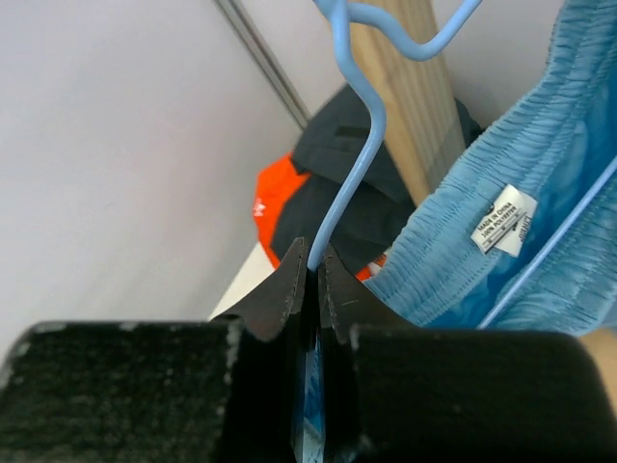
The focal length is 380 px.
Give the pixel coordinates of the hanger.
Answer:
[377,120]

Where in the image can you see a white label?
(506,220)

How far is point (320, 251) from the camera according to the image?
0.398 ft

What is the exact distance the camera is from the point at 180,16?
2.053 feet

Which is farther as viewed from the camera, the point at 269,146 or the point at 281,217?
the point at 269,146

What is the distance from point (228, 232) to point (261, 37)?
1.253 ft

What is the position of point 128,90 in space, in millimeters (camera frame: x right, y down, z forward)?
(-293, -201, 589)

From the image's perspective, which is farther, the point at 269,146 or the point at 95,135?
the point at 269,146

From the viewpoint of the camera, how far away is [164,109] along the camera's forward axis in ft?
2.10

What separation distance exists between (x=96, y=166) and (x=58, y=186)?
6.2cm

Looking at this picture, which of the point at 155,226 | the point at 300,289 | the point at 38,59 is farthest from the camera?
the point at 155,226

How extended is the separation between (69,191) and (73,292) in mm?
164

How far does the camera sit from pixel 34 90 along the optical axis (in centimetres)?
49.8

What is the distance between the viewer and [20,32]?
0.48 m

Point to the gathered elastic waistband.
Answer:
(462, 231)

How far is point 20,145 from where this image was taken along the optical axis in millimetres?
499

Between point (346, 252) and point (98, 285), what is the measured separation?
1.365 ft

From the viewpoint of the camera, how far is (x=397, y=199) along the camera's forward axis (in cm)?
51.0

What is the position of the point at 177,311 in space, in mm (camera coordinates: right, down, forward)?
(-274, 184, 744)

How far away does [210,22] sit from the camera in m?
0.67
